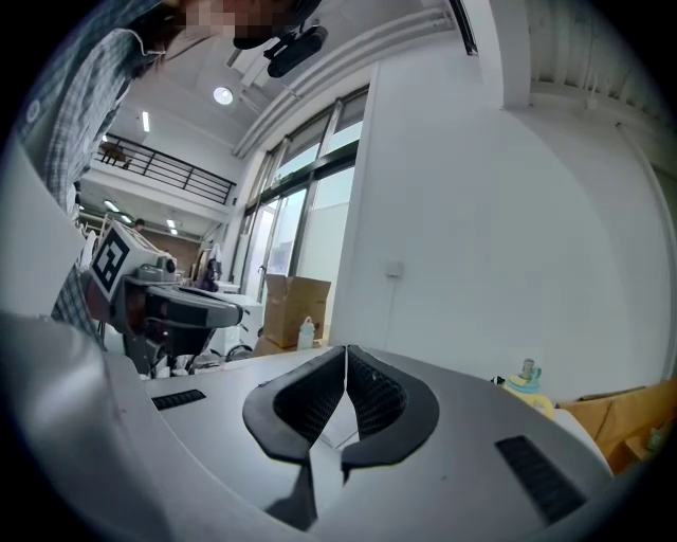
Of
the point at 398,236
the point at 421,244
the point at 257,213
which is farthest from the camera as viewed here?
the point at 257,213

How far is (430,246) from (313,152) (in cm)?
256.4

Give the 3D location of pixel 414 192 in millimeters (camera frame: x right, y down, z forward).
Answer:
(409, -436, 826)

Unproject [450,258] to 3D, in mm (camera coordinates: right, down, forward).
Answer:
(502, -43, 668)

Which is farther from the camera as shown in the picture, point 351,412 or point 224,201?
point 224,201

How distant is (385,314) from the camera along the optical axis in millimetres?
812

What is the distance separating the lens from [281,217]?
2342 mm

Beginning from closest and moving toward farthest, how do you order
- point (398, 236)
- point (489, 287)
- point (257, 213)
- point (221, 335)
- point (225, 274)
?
1. point (489, 287)
2. point (398, 236)
3. point (221, 335)
4. point (257, 213)
5. point (225, 274)

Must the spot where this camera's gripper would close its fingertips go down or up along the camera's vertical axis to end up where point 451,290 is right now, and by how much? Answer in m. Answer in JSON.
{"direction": "down", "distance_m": 0.050}

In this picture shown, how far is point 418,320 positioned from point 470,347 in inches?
10.54

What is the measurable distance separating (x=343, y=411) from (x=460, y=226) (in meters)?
0.883

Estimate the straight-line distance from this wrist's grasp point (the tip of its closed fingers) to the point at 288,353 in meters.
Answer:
0.806

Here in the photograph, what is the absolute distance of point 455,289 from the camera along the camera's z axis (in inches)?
24.87

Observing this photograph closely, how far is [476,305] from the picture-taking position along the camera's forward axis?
562mm

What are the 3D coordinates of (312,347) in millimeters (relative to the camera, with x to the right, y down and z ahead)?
(-175, 460, 856)

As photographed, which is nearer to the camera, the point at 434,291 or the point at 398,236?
the point at 434,291

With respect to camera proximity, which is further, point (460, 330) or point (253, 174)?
point (253, 174)

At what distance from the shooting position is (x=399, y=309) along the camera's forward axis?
777 millimetres

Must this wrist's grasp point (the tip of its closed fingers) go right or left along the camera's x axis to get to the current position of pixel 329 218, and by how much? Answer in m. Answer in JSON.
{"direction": "left", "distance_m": 0.143}

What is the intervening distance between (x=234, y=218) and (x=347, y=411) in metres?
4.336

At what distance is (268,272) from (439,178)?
230.8 cm

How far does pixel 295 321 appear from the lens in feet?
3.030

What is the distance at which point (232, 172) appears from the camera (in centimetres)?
395.2

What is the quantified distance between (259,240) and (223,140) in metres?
3.895

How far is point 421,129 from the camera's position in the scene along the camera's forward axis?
2.741 ft

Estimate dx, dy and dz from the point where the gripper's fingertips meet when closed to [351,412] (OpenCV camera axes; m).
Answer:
(0.032, 0.367, 0.264)

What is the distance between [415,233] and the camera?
794 millimetres
